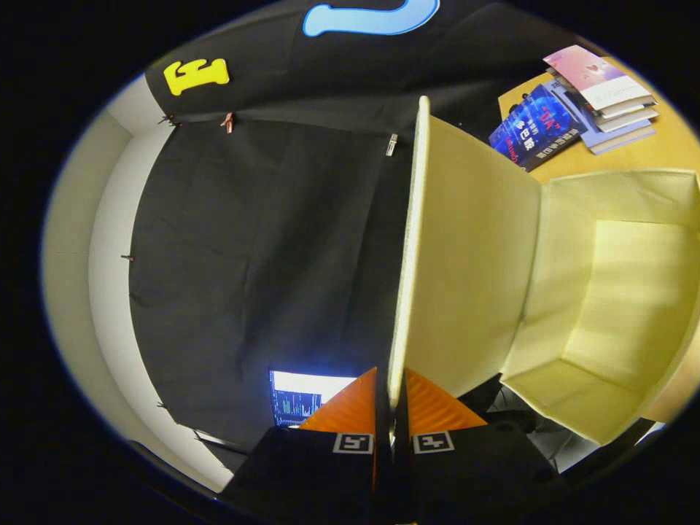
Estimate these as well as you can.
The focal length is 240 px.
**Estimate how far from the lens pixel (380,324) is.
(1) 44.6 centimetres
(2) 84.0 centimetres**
(2) 84.0 centimetres

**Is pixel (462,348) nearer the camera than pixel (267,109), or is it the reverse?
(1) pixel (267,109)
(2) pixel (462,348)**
(2) pixel (462,348)

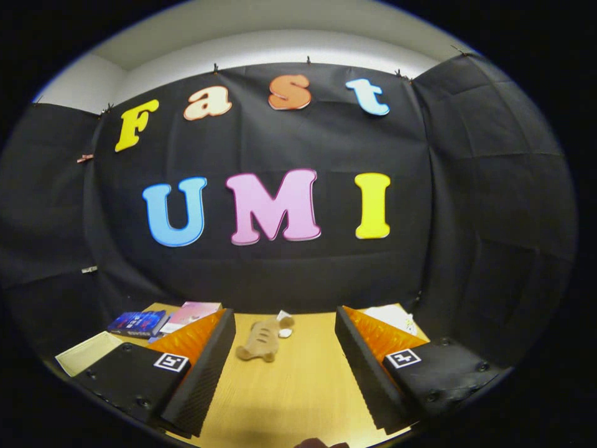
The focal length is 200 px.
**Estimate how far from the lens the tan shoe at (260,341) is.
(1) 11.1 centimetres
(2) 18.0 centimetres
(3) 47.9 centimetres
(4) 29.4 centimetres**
(3) 47.9 centimetres

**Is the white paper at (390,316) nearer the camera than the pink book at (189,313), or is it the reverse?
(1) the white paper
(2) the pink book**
(1) the white paper

